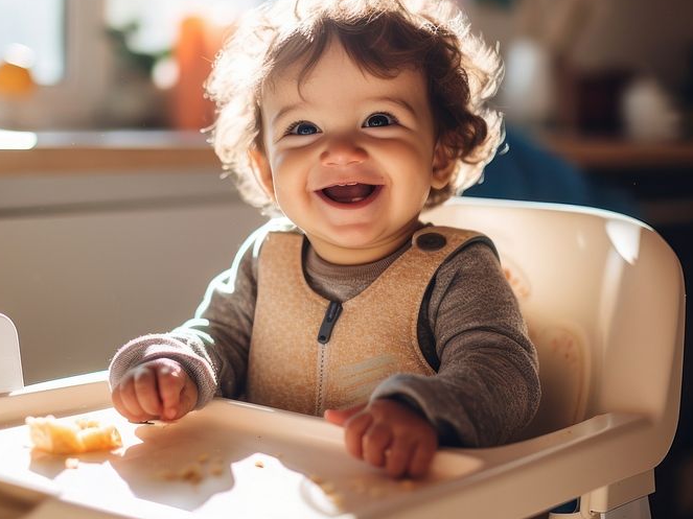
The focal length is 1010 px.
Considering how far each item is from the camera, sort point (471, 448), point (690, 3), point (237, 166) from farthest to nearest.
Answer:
1. point (690, 3)
2. point (237, 166)
3. point (471, 448)

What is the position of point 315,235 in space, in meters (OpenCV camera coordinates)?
(-0.03, -0.02, 0.97)

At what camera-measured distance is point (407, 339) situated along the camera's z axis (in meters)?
0.91

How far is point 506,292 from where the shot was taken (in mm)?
896

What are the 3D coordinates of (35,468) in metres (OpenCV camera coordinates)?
(-0.22, 0.15, 0.71)

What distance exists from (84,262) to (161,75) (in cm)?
77

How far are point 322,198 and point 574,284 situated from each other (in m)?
0.25

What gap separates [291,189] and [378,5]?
0.20 m

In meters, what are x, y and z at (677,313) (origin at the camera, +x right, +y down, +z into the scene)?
(0.27, 0.04, 0.82)

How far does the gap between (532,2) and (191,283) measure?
1.79m

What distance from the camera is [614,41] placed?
3245 mm

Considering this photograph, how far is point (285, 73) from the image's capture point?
0.95 metres

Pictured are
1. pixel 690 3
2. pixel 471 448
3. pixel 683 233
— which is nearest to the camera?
pixel 471 448

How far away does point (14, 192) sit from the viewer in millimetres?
1215

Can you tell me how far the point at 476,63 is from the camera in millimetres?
1089

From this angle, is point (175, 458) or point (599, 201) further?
point (599, 201)

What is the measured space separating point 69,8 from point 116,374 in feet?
3.98

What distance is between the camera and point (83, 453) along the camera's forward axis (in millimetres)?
743

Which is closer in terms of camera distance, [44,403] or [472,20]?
[44,403]

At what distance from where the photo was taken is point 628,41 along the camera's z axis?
332 centimetres

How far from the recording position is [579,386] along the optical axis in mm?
907

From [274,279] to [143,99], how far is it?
41.1 inches

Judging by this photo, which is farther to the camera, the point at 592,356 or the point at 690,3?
the point at 690,3
